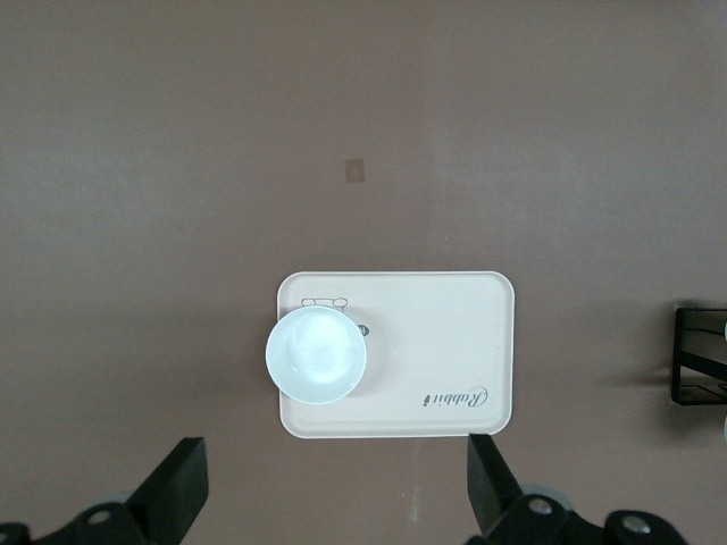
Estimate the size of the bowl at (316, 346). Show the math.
Actual size ≈ 11.9 cm
Opposite edges: (266, 355), (366, 355)
Size in the image = 366 − 266 = 100 px
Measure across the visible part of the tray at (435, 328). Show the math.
Actual size ≈ 21.9 cm
Opposite edges: (395, 273), (396, 436)
Size in the image = √((396 − 395)² + (436 − 273)²) = 163 px
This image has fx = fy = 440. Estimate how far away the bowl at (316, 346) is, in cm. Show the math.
Depth = focal length × actual size / size in the image = 440 × 11.9 / 100 = 52.4 cm
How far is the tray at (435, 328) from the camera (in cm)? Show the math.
Depth = focal length × actual size / size in the image = 440 × 21.9 / 163 = 59.1 cm
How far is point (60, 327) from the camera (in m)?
0.57
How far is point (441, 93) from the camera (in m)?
0.56
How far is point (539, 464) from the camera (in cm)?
59.8
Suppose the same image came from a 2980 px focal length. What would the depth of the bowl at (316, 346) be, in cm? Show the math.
Depth = focal length × actual size / size in the image = 2980 × 11.9 / 100 = 354.6 cm
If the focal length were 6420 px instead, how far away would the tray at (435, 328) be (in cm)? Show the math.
Depth = focal length × actual size / size in the image = 6420 × 21.9 / 163 = 862.6 cm
